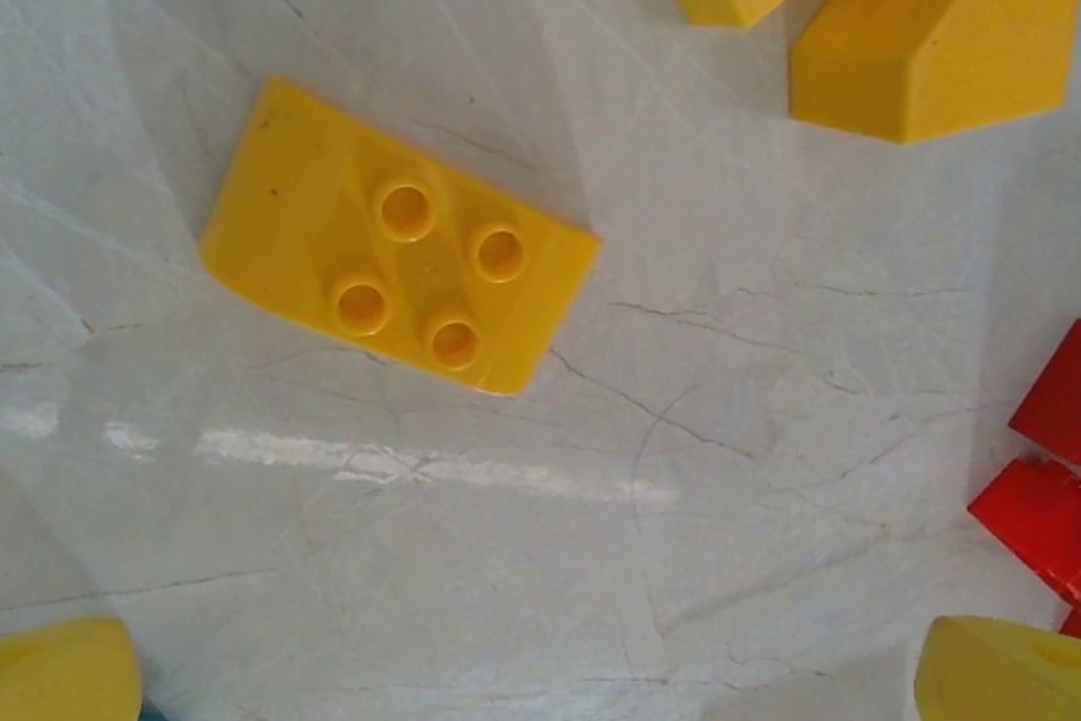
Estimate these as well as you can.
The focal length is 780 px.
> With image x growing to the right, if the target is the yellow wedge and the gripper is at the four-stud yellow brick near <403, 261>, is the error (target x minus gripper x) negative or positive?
positive
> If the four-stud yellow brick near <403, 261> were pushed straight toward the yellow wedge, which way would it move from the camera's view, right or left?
right
